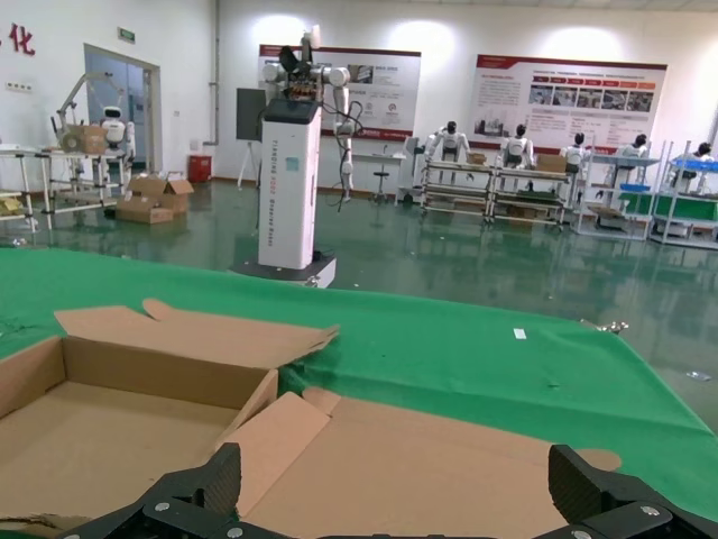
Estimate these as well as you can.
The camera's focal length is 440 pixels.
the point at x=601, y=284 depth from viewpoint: 369.1 cm
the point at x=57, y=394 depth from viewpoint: 46.3 cm
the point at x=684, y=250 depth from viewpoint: 502.8 cm
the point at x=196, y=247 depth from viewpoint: 386.3 cm
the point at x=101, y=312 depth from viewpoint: 59.2 cm
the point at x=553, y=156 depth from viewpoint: 561.8 cm
